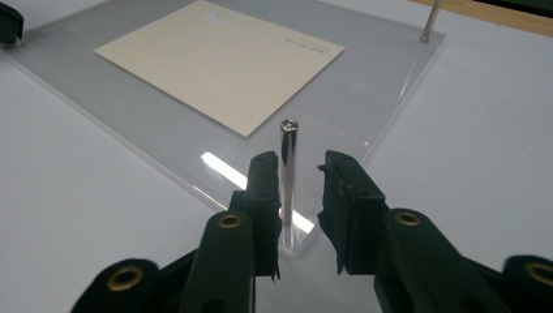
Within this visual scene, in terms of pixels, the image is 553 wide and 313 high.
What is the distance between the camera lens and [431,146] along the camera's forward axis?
0.582 ft

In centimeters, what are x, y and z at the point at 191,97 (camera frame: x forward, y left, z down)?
(21.1, 6.3, -4.4)

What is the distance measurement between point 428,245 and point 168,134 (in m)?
0.167

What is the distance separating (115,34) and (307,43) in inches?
7.32

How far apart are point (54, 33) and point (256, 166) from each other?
0.307 meters

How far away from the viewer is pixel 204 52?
250mm

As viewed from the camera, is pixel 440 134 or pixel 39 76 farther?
pixel 39 76

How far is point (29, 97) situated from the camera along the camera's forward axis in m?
0.215

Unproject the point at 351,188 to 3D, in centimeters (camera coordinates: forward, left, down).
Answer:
(7.7, -2.1, 0.9)

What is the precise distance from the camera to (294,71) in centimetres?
23.1

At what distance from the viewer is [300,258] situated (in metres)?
0.134

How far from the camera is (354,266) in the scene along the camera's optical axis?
0.249 ft

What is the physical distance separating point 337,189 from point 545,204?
0.141m

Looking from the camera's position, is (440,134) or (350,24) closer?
(440,134)

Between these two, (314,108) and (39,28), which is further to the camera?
(39,28)

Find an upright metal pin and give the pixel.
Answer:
(288, 170)

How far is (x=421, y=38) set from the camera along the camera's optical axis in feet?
0.852

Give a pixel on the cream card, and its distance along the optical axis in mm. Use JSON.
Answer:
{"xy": [215, 55], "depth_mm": 247}

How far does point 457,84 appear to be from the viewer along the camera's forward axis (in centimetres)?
21.8
